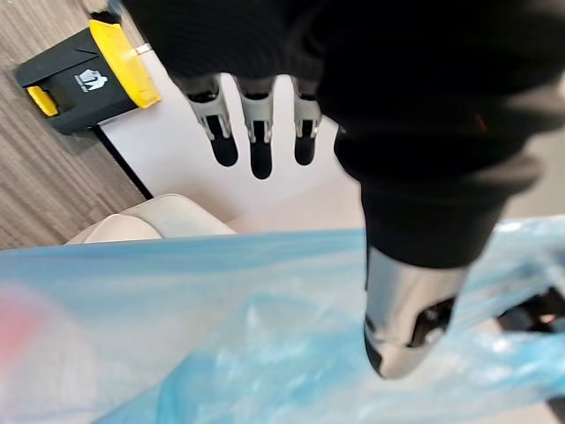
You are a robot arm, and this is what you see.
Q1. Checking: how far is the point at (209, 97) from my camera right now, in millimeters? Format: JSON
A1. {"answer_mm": 128}

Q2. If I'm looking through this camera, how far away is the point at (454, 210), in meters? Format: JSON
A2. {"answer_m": 0.048}

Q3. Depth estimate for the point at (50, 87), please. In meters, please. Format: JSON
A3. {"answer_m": 0.967}

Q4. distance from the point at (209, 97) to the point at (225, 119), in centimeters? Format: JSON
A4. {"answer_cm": 3.0}

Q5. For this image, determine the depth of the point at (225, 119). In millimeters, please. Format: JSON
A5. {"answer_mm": 158}

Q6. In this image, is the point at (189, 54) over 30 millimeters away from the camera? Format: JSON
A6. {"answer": true}

